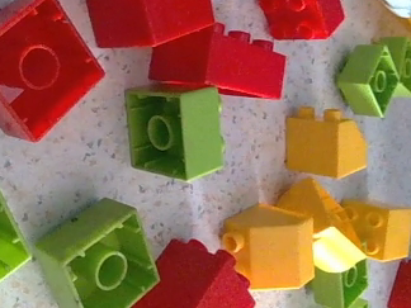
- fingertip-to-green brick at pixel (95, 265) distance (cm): 7.7
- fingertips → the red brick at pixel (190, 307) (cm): 10.0
